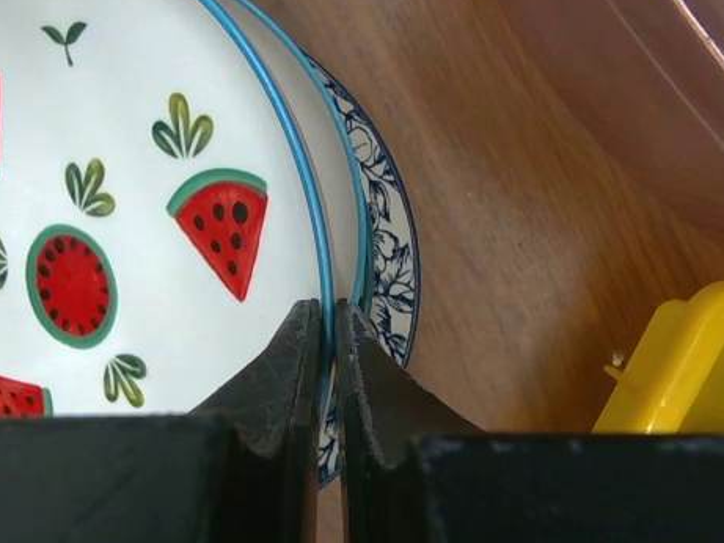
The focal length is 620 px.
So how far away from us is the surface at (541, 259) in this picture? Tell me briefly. Somewhere near 0.258 meters.
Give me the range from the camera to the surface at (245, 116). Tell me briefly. Close to 0.153 meters.
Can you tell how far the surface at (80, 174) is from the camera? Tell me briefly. I'd estimate 0.184 meters.
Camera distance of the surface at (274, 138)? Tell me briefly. Looks like 0.151 meters.
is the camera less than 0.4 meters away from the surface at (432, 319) Yes.
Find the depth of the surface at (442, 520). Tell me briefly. 0.032 meters or so.
